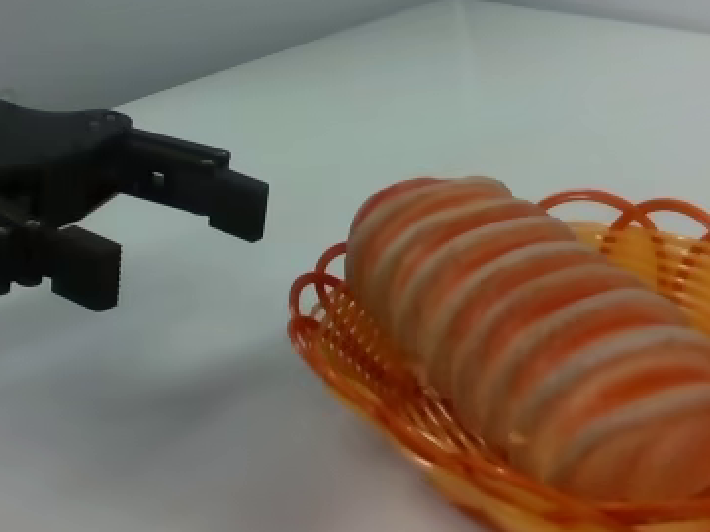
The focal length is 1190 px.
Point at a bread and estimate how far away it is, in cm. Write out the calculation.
Position in the image: (580, 374)
Endpoints: (472, 433), (601, 257)
Size in pixels = √((601 - 472)² + (433 - 257)²) = 218 px
Real size ≈ 6.4 cm
Distance = focal length · real size / size in pixels = 1190 · 6.4 / 218 = 34.9 cm
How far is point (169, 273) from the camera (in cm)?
58.2
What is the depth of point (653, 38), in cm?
75.7
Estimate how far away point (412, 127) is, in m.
0.703
